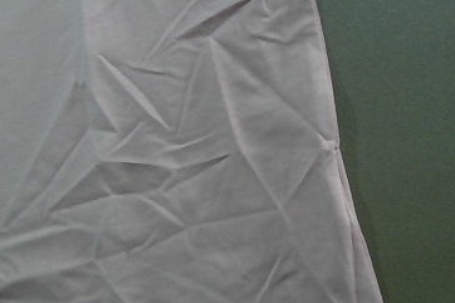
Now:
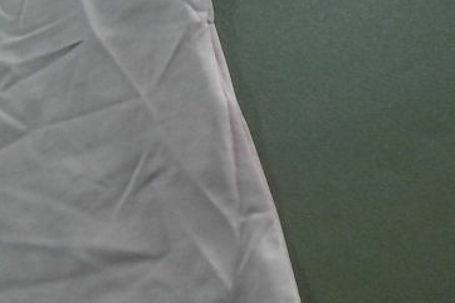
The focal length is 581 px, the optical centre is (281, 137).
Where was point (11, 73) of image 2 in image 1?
[172, 177]
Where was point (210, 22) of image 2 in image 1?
[336, 148]
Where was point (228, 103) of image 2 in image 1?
[350, 223]
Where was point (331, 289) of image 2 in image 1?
out of view
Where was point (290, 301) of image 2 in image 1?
out of view
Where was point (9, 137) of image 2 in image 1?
[170, 231]
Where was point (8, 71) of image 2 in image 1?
[169, 174]
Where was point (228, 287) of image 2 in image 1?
out of view
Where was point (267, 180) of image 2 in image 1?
[379, 288]
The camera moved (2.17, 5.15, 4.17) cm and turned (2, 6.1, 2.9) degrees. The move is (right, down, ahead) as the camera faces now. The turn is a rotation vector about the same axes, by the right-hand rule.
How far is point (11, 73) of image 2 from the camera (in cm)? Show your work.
Same point in image 1: (172, 177)
Lens distortion: small
Corrected for the turn = (172, 177) rotated by (-2, -6.1, -2.9) degrees = (109, 206)
Disparity in y = 206 - 73 = 133 px
Pixels from centre = 206 - 137 = 69 px
Depth = (focal length * move down - pixels from centre * move ahead) / disparity = (581 * 5.15 - 69 * 4.17) / 133 = (2992.15 - 287.73) / 133 = 2704.42 / 133 = 20.3 cm
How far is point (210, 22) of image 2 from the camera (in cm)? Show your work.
Same point in image 1: (336, 148)
Lens distortion: small
Corrected for the turn = (336, 148) rotated by (-2, -6.1, -2.9) degrees = (275, 167)
Disparity in y = 167 - 22 = 145 px
Pixels from centre = 167 - 137 = 30 px
Depth = (focal length * move down - pixels from centre * move ahead) / disparity = (581 * 5.15 - 30 * 4.17) / 145 = (2992.15 - 125.1) / 145 = 2867.05 / 145 = 19.8 cm
